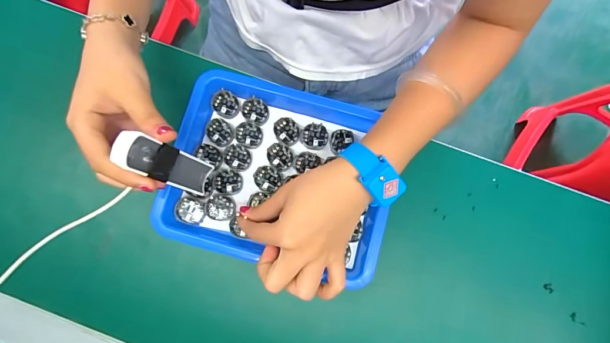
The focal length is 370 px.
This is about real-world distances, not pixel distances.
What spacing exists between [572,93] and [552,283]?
98.1cm

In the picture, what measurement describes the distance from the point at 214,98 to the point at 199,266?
0.172m

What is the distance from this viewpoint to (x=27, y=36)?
518 mm

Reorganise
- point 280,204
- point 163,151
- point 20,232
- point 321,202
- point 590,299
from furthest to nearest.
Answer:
point 20,232 → point 590,299 → point 280,204 → point 321,202 → point 163,151

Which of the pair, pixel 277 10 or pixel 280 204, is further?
pixel 277 10

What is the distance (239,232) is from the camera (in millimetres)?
359

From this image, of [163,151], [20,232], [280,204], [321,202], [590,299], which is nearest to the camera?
[163,151]

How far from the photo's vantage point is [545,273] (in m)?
0.367

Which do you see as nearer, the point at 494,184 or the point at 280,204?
the point at 280,204

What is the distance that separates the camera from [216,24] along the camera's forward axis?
0.505 meters

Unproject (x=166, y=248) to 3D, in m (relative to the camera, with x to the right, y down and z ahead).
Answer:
(-0.140, 0.078, 0.368)

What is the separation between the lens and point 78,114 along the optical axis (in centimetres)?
26.5

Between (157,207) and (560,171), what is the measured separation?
83.1 centimetres

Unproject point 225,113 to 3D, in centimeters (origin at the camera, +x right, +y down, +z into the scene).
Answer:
(-8.2, -6.0, 38.1)

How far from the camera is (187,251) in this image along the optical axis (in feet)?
1.198

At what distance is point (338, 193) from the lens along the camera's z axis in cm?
29.5

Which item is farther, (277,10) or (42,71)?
(42,71)

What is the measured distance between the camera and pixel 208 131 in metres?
0.377

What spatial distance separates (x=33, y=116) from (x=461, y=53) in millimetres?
572

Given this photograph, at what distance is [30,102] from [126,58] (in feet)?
1.172

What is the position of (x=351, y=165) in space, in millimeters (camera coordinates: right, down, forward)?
(37, -5, 296)

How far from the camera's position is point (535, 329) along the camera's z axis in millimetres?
360

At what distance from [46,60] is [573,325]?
741mm
